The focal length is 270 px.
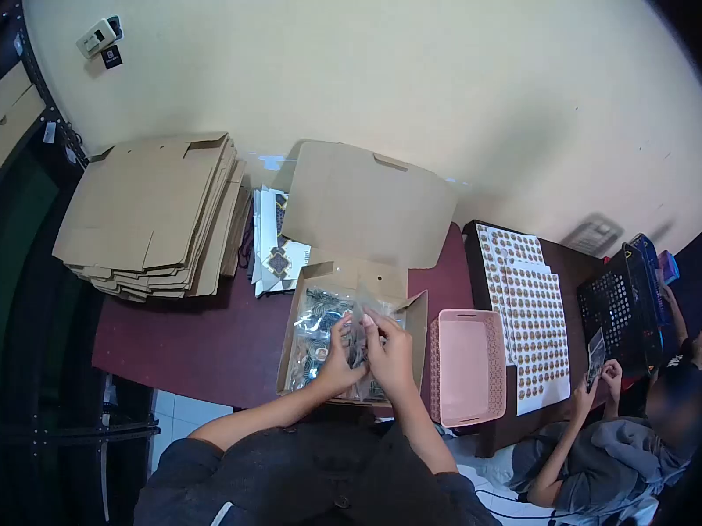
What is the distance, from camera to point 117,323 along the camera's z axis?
569 millimetres

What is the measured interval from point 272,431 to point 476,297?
74.4cm

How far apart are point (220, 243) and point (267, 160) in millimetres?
293

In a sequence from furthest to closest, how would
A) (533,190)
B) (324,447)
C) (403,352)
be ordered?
(533,190) > (403,352) > (324,447)

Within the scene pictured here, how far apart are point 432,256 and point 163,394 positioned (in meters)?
1.445

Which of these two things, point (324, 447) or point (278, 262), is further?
point (278, 262)

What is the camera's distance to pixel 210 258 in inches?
21.32

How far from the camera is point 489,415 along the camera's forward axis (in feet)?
2.038

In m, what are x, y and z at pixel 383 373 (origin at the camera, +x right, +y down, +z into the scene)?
(0.047, 0.155, 0.354)

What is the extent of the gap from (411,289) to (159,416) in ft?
4.787

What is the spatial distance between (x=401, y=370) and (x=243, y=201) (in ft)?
2.176

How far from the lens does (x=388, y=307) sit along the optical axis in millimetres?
738

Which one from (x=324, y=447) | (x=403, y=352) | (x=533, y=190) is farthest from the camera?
(x=533, y=190)

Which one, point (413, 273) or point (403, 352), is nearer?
point (403, 352)

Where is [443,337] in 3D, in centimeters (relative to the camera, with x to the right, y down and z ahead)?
(24.6, 19.2, 65.9)

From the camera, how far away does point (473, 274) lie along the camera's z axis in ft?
2.807

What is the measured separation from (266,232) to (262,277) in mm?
134

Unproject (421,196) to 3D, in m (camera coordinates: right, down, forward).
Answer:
(0.215, -0.201, 0.777)

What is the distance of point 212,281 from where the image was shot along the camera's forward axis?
52.5cm

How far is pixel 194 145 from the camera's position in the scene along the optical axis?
55.1 cm

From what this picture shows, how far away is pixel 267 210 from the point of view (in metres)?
0.752

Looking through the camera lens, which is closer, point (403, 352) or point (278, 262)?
point (403, 352)

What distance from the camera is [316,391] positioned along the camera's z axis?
39.2 cm
